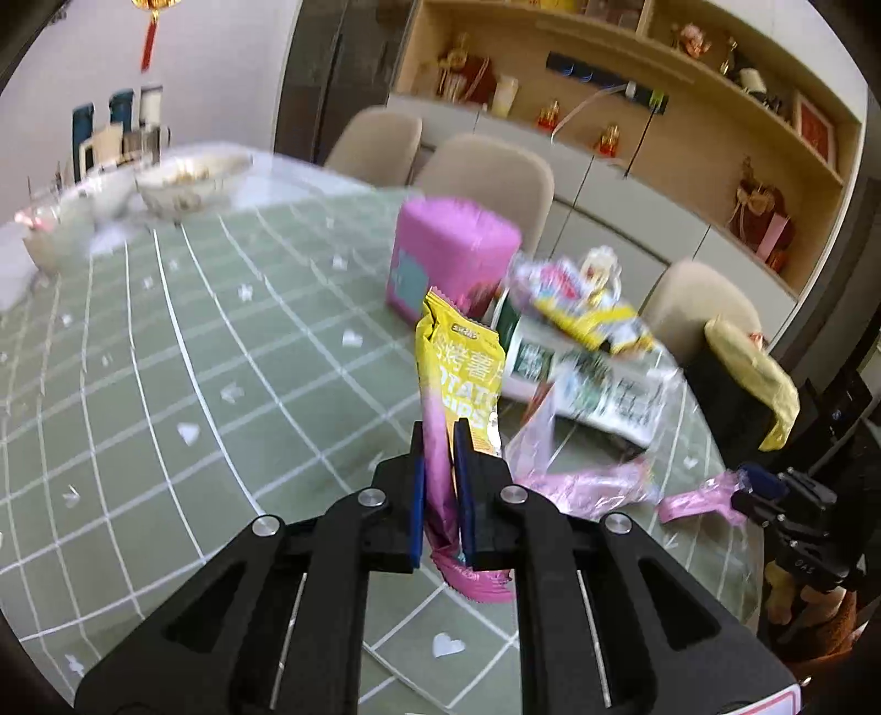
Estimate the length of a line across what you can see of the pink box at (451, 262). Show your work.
Real size ≈ 8.8 cm
Endpoints: (392, 253), (505, 272)
Apparent size = √((505 − 392)² + (272 − 253)²) = 115 px
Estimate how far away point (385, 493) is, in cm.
8.3
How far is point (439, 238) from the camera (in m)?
0.22
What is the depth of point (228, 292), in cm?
24.6
